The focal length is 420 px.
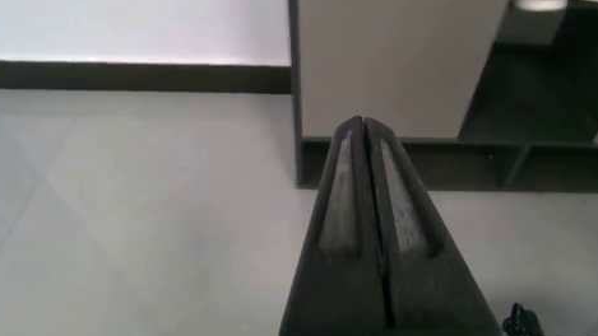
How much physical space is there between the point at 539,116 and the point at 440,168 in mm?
141

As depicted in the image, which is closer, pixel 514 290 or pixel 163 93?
pixel 514 290

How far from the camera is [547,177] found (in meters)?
0.563

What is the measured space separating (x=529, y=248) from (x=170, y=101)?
55.5cm

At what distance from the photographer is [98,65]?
643 mm

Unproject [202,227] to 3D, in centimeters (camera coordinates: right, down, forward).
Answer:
(-11.8, 7.2, 52.8)

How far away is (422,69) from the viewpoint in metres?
0.393

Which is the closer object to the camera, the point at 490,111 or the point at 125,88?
the point at 490,111

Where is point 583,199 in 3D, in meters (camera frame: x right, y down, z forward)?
(0.396, 0.044, 0.552)

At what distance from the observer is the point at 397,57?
38.3 centimetres

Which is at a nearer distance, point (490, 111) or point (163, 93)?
point (490, 111)

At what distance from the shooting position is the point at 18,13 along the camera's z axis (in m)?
0.589

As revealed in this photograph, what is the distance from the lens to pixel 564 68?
53.3 centimetres

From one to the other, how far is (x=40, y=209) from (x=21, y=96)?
23.7 cm

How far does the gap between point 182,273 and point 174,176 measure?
144mm

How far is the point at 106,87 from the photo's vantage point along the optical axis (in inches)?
26.53

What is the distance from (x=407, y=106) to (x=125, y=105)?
0.447 meters

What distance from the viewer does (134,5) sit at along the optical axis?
0.572 m

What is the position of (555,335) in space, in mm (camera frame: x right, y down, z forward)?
(281, 184, 443)

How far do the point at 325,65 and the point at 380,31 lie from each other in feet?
0.198

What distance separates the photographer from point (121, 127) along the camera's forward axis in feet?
2.076
